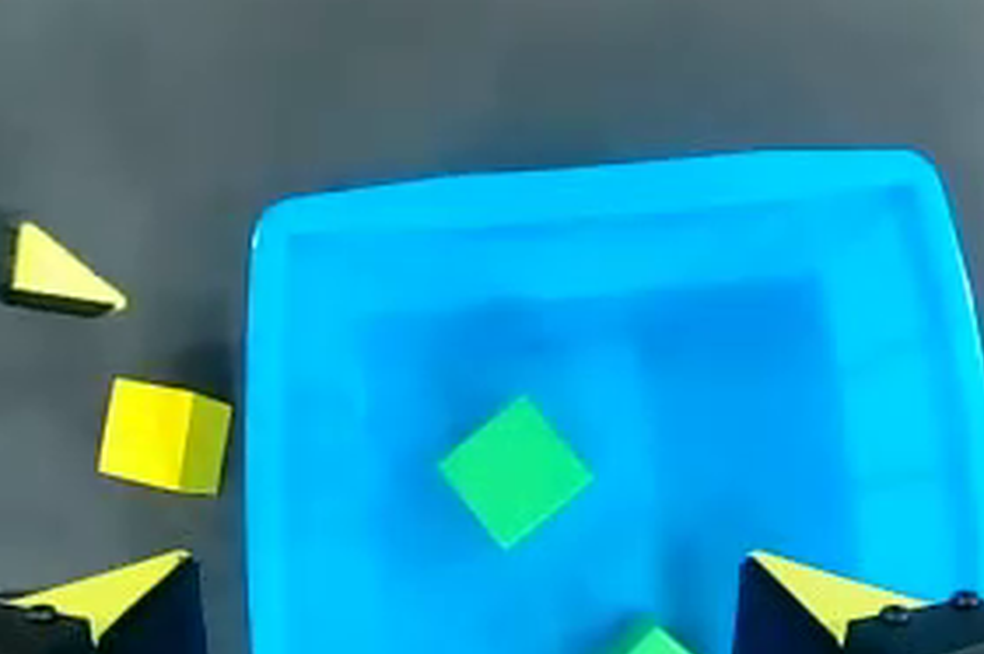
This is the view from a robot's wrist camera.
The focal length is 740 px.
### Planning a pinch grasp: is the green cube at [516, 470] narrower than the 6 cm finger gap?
yes

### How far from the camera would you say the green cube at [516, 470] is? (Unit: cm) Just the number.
18.3

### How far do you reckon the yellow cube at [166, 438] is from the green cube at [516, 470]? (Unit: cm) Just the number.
10.4

